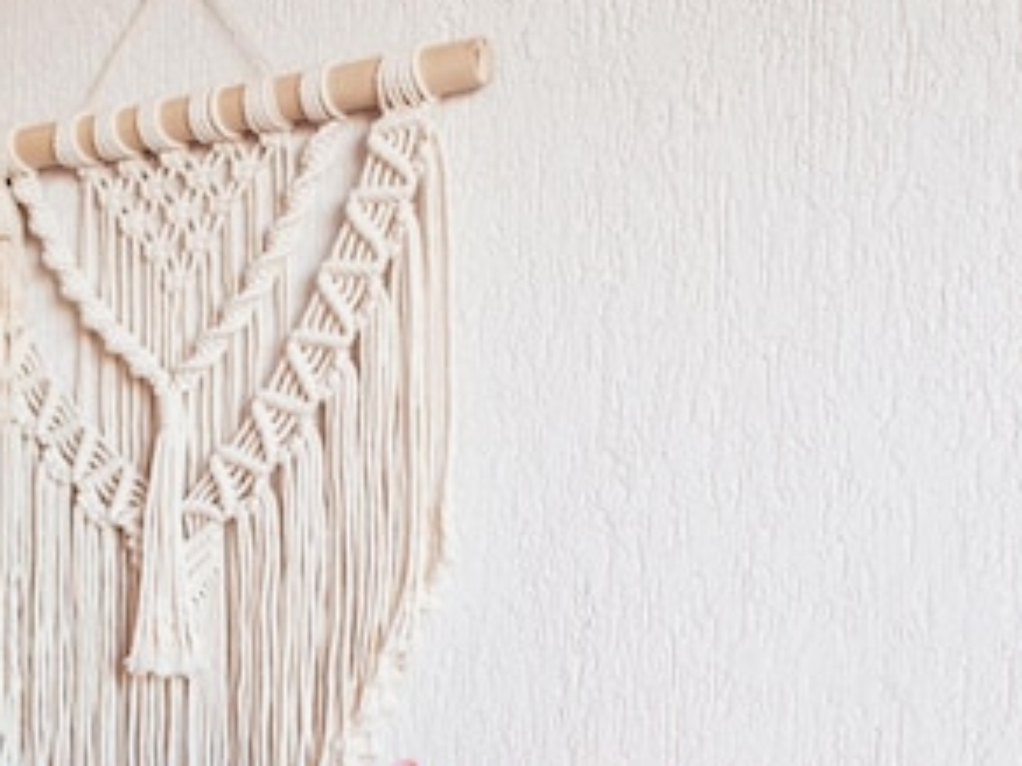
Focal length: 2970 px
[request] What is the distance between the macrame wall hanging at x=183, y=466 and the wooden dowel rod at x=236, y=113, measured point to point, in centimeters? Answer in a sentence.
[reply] The macrame wall hanging at x=183, y=466 and the wooden dowel rod at x=236, y=113 sit about 23 centimetres from each other.
